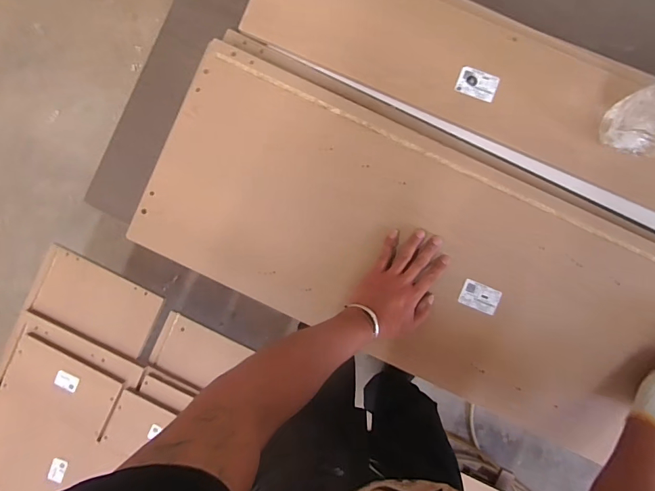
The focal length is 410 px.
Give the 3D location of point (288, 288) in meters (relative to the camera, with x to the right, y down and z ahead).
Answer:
(-0.060, 0.068, 0.653)

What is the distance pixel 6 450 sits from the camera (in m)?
1.088

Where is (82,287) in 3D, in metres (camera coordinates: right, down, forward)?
(-0.637, 0.109, 1.123)

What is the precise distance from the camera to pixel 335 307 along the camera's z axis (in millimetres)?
646

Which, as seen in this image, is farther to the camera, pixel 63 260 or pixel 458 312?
pixel 63 260

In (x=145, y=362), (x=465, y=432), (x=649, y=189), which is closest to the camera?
(x=649, y=189)

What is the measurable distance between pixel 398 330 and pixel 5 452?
3.624 ft

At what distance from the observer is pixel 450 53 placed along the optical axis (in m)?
0.614

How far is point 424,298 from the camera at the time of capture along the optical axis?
606 mm

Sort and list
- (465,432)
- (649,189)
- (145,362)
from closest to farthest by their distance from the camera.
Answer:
(649,189) < (145,362) < (465,432)

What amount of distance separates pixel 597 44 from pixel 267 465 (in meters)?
0.866

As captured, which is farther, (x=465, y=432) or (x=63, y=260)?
(x=465, y=432)

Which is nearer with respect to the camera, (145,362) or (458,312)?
(458,312)

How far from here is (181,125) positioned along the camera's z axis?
661 millimetres

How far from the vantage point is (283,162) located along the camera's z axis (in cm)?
65.3

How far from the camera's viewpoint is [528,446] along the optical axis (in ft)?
4.148

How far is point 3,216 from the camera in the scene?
4.636 ft

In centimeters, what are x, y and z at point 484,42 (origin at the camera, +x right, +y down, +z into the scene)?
(24.0, -31.0, 60.1)

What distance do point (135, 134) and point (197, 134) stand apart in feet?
0.490

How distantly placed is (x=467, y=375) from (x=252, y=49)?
0.631m

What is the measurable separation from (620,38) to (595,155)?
0.206 m

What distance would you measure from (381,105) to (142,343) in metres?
0.888

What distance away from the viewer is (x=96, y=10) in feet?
4.477
